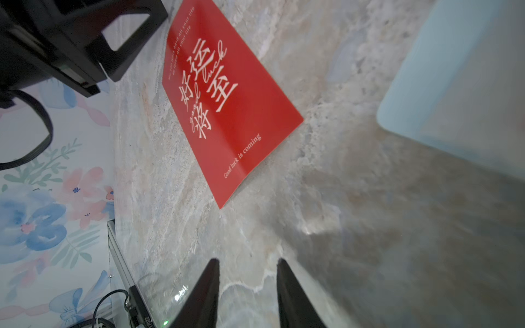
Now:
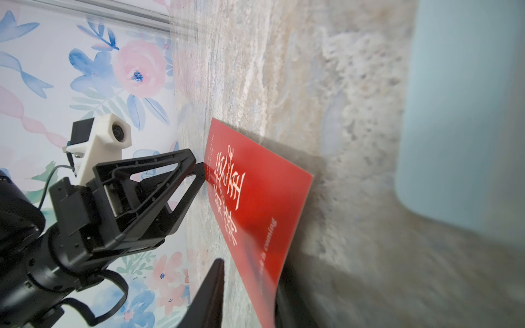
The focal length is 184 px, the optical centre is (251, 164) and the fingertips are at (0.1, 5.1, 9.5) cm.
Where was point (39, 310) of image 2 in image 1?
out of view
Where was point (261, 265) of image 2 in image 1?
[235, 161]
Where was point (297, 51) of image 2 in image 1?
out of view
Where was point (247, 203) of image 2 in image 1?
[232, 110]
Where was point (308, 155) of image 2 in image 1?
[313, 79]
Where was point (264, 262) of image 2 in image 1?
[239, 160]
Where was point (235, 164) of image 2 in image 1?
[225, 67]
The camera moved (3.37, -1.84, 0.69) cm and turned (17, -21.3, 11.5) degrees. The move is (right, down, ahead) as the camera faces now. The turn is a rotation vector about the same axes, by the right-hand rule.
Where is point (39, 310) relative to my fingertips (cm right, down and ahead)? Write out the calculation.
In image 1: out of view, so can't triangulate
Depth: about 16.0 cm
Right of the camera: about -18.5 cm
Down from the camera: about 12.0 cm
From the fingertips = (right, down, depth) - fingertips = (-18.5, 12.0, 16.0) - (0.1, 5.1, 9.5) = (-18.6, 6.9, 6.5) cm
Between the fingers? no
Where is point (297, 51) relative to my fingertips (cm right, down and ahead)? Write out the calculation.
In image 1: out of view, so can't triangulate
Depth: about 7.8 cm
Right of the camera: about 2.0 cm
Down from the camera: about -4.5 cm
From the fingertips = (right, down, depth) - fingertips = (2.0, -4.5, 7.8) - (0.1, 5.1, 9.5) = (1.9, -9.6, -1.7) cm
Between the fingers? no
